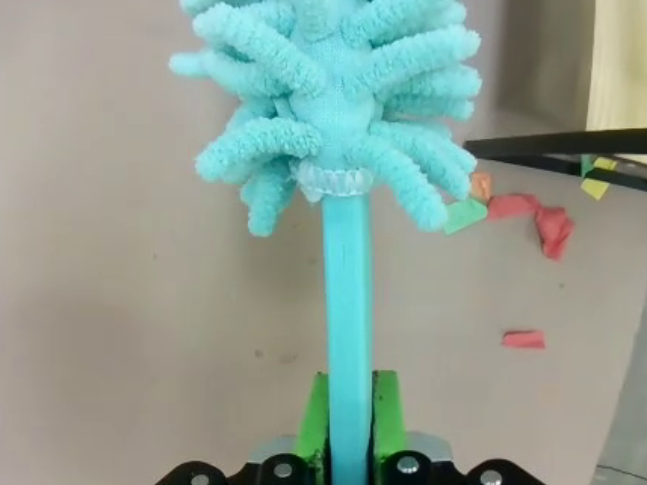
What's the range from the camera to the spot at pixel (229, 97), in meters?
0.375 m
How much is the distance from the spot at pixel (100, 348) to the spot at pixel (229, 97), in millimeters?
214 mm
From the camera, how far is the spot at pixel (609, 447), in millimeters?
1440 mm
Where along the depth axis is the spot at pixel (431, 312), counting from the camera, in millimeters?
414 mm
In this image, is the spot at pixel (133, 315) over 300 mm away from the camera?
yes
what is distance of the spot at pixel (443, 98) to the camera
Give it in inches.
4.3 in
